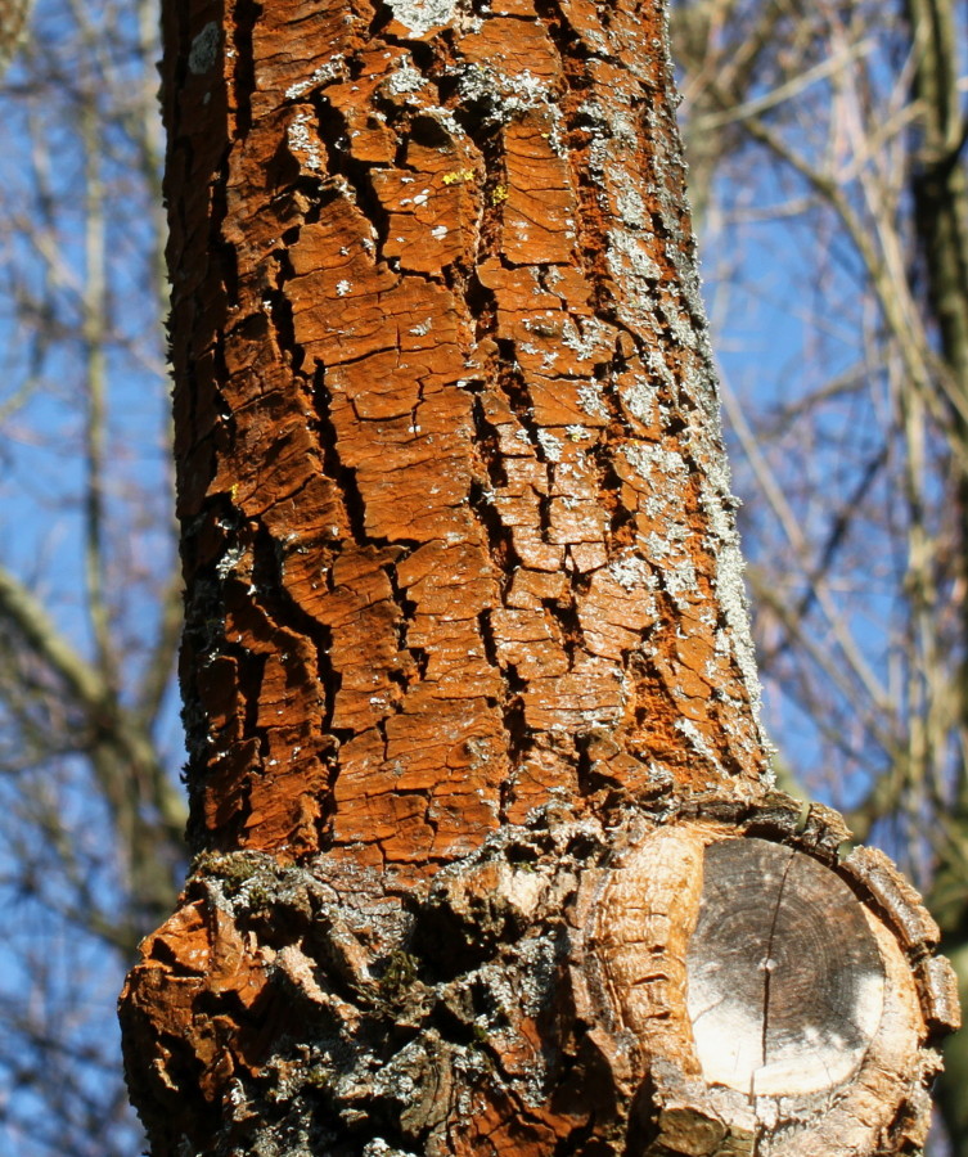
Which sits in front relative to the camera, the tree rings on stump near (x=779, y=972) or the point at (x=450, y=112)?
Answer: That would be the tree rings on stump near (x=779, y=972).
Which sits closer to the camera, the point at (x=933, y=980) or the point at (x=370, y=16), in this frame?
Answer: The point at (x=933, y=980) is closer.
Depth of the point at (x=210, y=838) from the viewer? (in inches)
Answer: Around 43.1 inches.
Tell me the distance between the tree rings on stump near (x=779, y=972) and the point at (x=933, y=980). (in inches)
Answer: Straight line: 2.9 inches.
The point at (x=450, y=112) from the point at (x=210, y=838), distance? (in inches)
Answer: approx 16.0 inches
